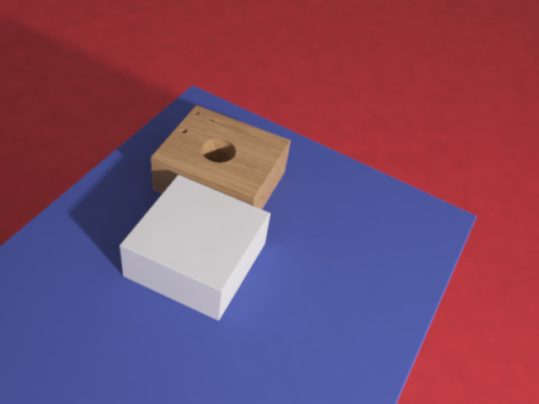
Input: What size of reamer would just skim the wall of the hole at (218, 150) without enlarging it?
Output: roughly 5 centimetres
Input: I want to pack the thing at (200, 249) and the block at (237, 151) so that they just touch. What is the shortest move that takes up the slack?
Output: roughly 1 centimetre
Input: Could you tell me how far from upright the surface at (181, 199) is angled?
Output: roughly 90 degrees
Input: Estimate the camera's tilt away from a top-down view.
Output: roughly 43 degrees
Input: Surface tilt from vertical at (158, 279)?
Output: roughly 0 degrees
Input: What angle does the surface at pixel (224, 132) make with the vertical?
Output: roughly 90 degrees
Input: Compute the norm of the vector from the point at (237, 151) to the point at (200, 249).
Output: roughly 19 centimetres
